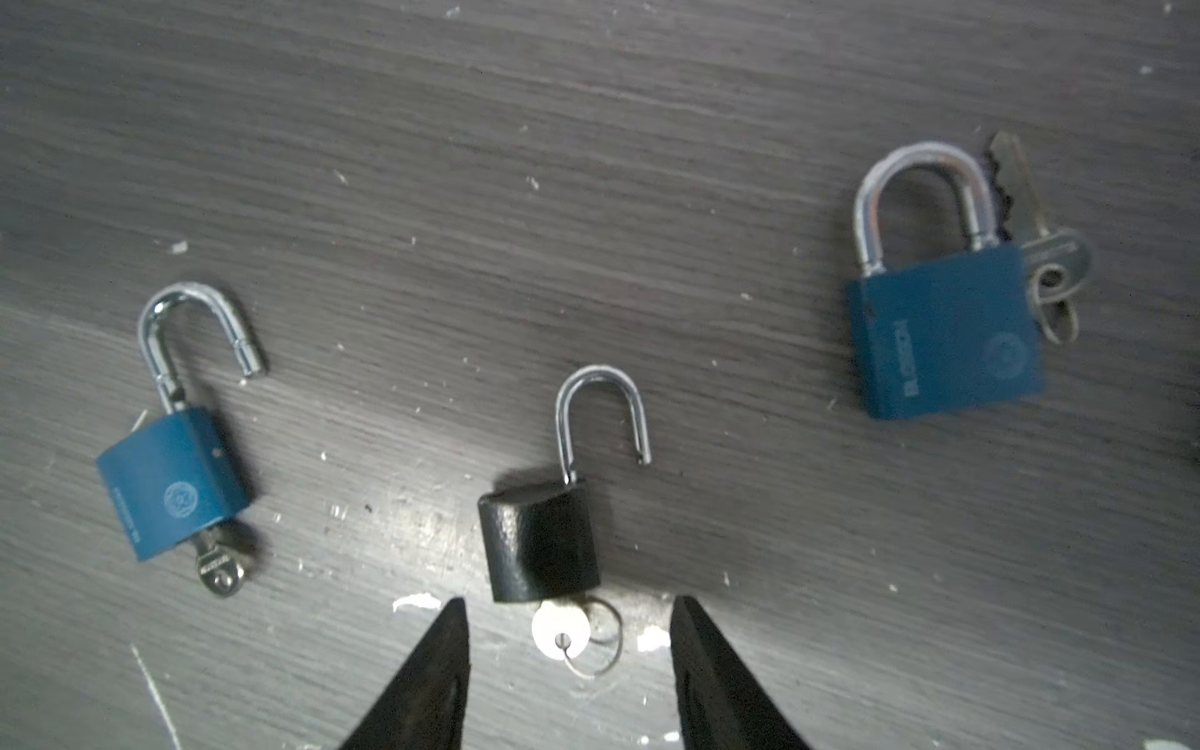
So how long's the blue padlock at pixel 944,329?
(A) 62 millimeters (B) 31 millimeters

(A)

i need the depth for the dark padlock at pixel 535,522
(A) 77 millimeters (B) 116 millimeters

(B)

